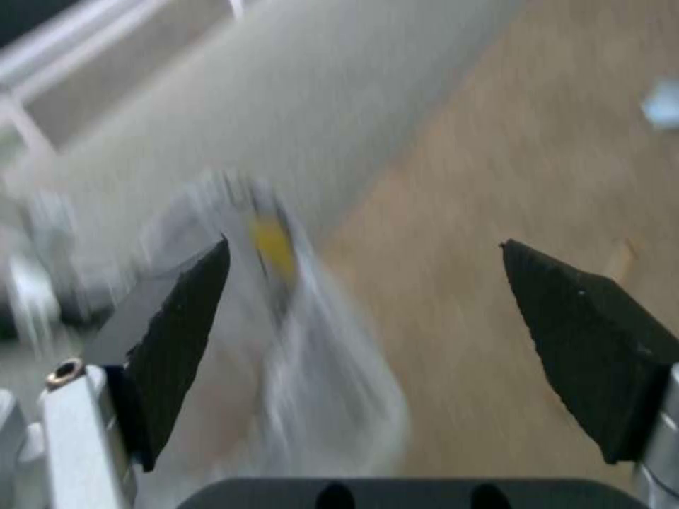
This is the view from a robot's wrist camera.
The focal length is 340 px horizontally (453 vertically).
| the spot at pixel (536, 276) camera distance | 10.6 cm |
